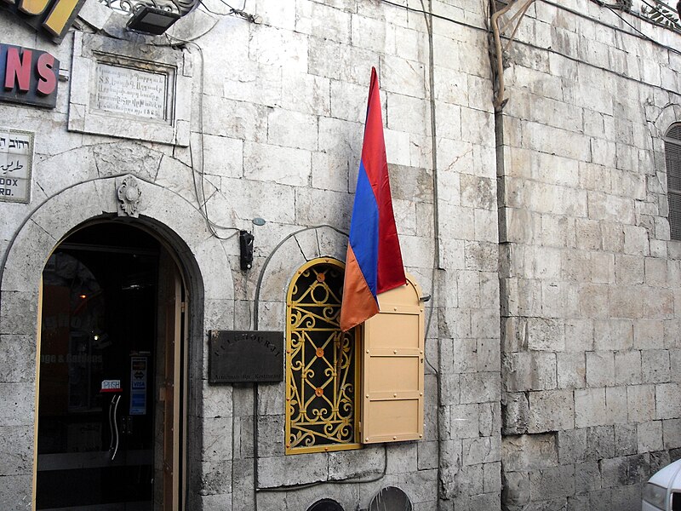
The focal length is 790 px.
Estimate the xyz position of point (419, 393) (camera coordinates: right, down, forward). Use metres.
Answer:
(0.75, 1.31, 7.51)

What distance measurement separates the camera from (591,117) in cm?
945

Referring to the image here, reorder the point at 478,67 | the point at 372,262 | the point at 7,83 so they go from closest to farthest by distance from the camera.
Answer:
the point at 7,83, the point at 372,262, the point at 478,67

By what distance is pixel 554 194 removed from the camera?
350 inches

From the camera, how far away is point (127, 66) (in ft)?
20.8

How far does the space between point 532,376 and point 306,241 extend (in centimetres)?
306

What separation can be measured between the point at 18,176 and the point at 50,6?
4.25ft

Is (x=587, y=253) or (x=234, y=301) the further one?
(x=587, y=253)

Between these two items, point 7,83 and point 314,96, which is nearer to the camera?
point 7,83

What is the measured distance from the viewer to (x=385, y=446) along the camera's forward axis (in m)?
7.35

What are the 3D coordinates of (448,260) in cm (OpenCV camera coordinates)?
(108, 5, 791)

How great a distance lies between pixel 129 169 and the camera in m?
6.26

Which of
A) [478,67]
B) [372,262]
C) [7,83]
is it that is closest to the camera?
[7,83]

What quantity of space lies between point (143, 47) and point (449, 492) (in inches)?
194

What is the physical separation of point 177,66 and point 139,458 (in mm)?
4082

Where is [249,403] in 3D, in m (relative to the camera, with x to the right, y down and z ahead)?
(-0.76, 1.23, 6.62)

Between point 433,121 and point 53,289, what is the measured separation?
414 centimetres

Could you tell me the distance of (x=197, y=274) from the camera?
6559 millimetres

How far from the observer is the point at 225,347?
6484mm

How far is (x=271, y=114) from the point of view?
7.00m

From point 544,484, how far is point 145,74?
19.0ft

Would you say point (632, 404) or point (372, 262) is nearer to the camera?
point (372, 262)

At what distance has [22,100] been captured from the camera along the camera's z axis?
5.80 m
